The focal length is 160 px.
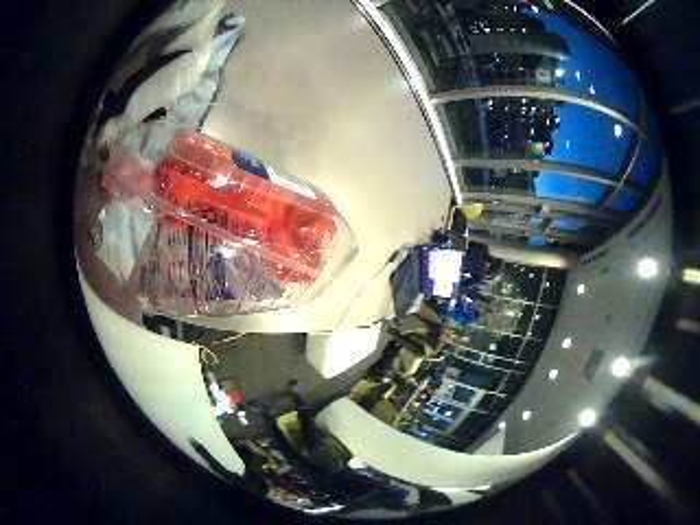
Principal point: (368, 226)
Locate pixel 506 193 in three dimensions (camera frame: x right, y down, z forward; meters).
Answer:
(2.603, -0.491, 2.627)

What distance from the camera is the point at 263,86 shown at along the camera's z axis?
0.21 meters

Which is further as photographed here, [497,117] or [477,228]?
[477,228]

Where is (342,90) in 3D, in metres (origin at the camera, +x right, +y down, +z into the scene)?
(-0.077, -0.325, 0.347)

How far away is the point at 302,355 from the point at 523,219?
16.691ft

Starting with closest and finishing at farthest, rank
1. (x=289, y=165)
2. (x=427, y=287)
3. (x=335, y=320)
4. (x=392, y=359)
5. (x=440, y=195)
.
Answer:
(x=289, y=165)
(x=335, y=320)
(x=427, y=287)
(x=440, y=195)
(x=392, y=359)

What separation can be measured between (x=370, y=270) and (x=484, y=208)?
3732mm

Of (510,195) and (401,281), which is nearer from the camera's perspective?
(401,281)

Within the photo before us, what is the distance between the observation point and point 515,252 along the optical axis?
399.9cm

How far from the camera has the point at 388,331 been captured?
185.9cm

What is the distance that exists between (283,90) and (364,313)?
0.66 metres

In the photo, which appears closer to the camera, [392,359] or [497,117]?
[392,359]

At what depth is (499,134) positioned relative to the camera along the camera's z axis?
2737 millimetres

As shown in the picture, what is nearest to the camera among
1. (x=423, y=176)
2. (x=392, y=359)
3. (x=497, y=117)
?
(x=423, y=176)

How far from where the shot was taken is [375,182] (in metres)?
0.49

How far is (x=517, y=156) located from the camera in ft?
6.32

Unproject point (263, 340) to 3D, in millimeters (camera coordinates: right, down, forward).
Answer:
(-754, 838, 829)

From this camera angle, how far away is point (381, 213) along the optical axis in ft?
1.76

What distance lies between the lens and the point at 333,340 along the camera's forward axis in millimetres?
900

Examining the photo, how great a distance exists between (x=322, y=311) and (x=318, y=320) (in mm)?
27

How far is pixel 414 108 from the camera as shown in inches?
25.41

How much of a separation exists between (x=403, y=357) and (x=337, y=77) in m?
3.89

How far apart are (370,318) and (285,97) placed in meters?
0.70
